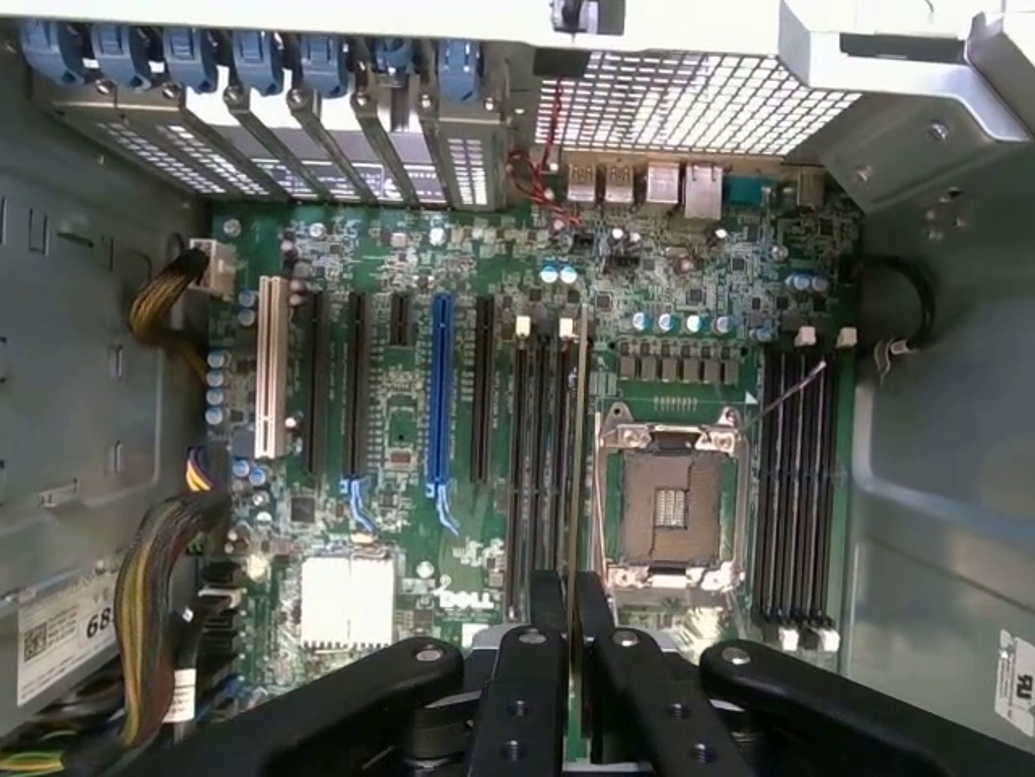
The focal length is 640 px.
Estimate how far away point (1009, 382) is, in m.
0.224
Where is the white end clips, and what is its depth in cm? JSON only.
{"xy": [568, 327], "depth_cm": 29.8}
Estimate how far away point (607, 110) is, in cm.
23.9
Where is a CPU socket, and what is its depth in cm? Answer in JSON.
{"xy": [667, 501], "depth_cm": 31.8}
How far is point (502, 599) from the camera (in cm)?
31.9
